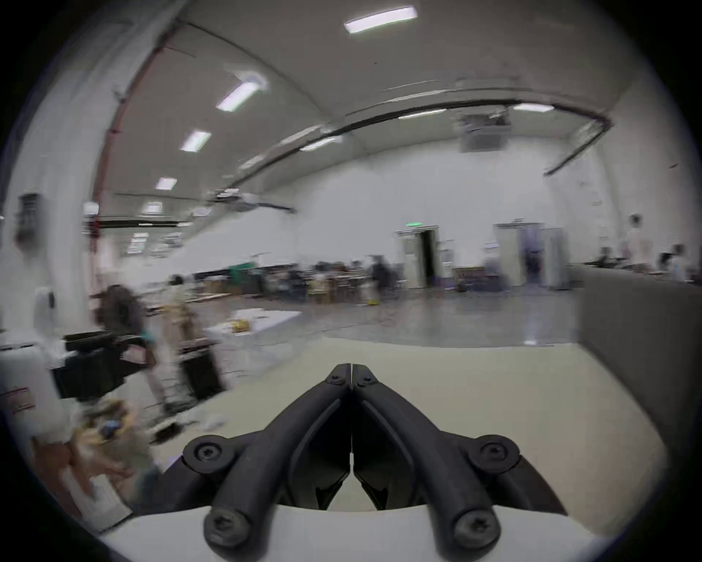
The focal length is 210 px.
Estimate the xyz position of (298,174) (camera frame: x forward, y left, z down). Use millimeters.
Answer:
(8286, 2314, -4737)

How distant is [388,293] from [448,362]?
4.474 metres

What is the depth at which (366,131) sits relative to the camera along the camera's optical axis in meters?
5.608

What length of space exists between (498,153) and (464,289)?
5.052 metres

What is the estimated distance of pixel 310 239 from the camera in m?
8.903

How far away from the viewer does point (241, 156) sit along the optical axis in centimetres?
551.7

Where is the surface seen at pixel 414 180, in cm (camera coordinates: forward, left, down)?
(670.7, -226.4, -361.0)

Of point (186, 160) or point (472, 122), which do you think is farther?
point (186, 160)

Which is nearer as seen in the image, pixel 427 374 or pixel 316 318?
pixel 427 374

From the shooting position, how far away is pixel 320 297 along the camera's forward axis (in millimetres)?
6339

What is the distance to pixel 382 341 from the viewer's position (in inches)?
110.25

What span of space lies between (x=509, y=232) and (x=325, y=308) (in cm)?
639.7

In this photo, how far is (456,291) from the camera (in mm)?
6085

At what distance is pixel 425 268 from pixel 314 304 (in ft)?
13.611

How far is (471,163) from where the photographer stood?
224.84 inches

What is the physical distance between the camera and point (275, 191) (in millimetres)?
9459

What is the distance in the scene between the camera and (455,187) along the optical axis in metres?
6.126

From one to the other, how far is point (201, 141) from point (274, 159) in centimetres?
289.0

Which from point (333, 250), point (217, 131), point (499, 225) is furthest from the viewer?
point (333, 250)

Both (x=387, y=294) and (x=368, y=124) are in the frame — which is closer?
(x=368, y=124)

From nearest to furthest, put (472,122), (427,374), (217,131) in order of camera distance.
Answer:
(427,374) < (472,122) < (217,131)

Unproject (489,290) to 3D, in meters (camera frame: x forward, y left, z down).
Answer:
(5.425, -4.187, 0.279)

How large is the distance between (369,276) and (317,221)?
15.109ft
